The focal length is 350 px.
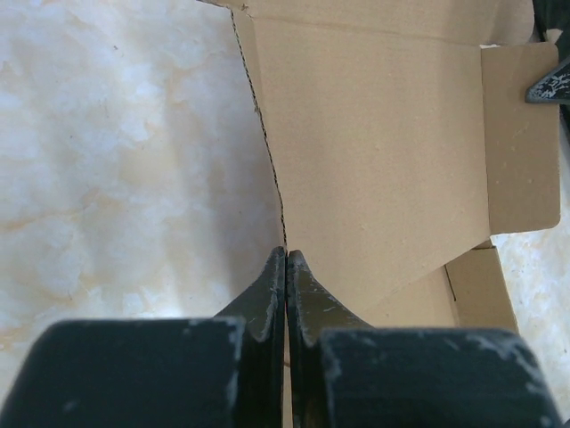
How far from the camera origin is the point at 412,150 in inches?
9.94

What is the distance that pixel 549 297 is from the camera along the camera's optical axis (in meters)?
0.477

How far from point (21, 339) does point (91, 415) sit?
0.257 metres

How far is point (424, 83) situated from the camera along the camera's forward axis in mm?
255

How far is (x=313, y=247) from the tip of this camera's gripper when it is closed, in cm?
5.0

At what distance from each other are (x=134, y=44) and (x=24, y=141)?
0.359 feet

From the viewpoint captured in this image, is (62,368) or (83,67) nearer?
(62,368)

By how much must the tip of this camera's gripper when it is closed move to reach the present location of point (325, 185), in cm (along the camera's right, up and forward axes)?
(2.0, 3.6, 5.3)

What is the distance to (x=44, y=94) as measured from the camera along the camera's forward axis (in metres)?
0.242

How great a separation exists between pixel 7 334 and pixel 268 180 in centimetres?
21.4

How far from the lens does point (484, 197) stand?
32.5cm

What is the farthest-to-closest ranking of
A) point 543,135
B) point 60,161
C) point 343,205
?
point 543,135 > point 60,161 > point 343,205

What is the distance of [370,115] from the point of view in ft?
0.731

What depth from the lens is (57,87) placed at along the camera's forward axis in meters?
0.246

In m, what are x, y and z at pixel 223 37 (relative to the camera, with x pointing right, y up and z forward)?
(-0.058, 0.157, 0.305)

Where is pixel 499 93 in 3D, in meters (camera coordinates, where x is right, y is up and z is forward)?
(0.182, 0.106, 0.300)

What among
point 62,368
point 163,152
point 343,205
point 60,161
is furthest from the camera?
point 163,152

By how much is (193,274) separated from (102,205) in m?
0.084

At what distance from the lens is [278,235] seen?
309 millimetres

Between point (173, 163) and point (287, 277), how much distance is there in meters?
0.197

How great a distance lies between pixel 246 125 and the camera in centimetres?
30.6

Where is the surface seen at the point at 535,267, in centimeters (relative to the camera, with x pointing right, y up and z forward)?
(33.6, -7.3, 47.0)

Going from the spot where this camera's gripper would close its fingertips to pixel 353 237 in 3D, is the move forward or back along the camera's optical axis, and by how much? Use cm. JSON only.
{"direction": "forward", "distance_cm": 7.1}

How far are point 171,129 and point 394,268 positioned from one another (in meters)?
0.203

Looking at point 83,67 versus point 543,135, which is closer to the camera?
point 83,67

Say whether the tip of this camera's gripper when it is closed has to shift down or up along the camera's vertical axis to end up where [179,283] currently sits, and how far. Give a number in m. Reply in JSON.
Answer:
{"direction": "down", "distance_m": 0.034}
